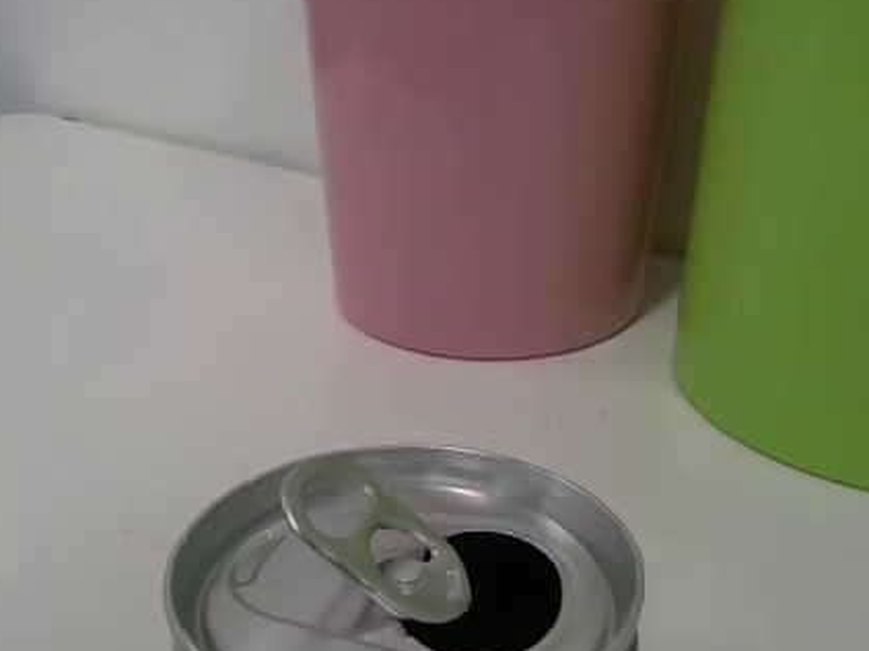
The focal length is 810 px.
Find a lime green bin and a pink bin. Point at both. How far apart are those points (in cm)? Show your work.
Lime green bin: pixel (795, 281), depth: about 24.1 cm
Pink bin: pixel (495, 15), depth: about 25.7 cm
Gap across the image: about 12.5 cm
Depth gap = 25.7 - 24.1 = 1.6 cm
Straight-line distance = sqrt(gap across the image^2 + depth gap^2) = sqrt(12.5^2 + 1.6^2) = 12.6 cm
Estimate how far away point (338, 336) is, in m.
0.356
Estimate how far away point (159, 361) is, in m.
0.343
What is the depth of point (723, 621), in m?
0.214
